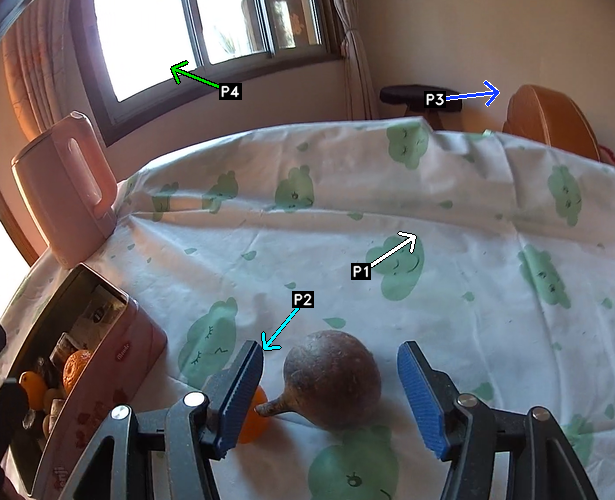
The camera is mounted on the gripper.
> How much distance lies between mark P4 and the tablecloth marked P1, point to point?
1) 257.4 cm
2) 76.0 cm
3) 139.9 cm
3
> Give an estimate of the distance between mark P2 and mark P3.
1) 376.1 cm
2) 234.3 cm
2
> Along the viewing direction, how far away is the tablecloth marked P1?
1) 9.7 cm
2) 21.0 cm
2
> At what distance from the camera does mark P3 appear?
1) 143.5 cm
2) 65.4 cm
1
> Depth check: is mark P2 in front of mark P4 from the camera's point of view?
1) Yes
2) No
1
